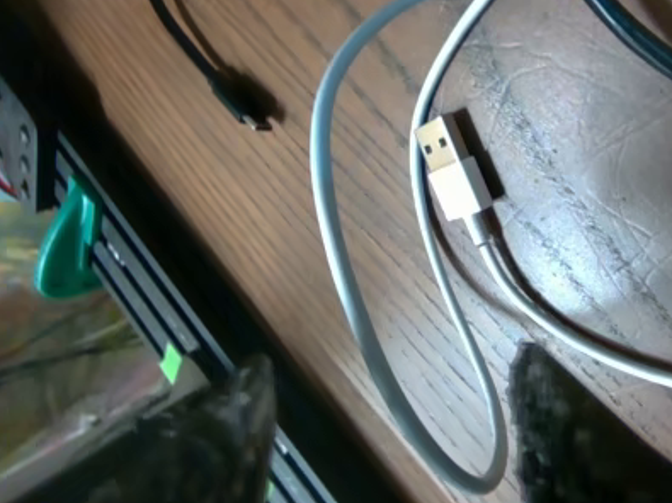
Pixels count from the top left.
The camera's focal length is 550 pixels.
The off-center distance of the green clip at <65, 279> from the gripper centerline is 164 mm to the left.
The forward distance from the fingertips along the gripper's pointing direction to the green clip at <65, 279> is 168 mm.
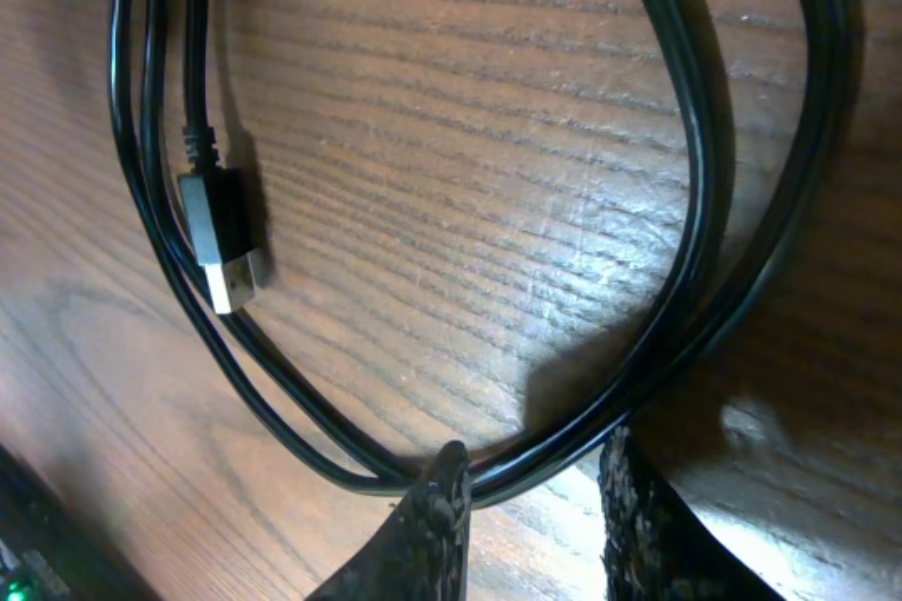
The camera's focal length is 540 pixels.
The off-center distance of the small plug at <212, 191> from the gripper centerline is 72 mm to the left.
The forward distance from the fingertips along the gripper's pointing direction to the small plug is 50 mm.
